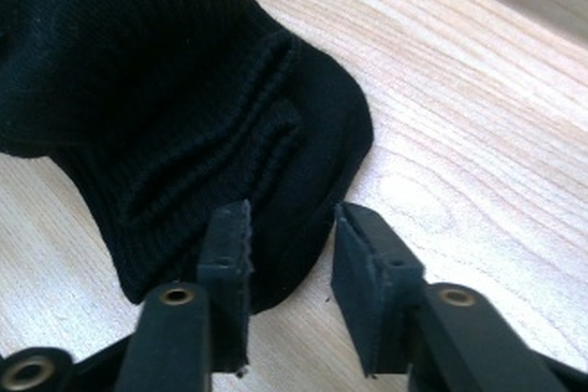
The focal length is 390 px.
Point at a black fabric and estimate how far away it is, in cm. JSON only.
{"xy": [191, 114], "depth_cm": 11.4}
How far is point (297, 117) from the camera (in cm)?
10.0
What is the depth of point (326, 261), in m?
0.10
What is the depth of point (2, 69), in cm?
8.0
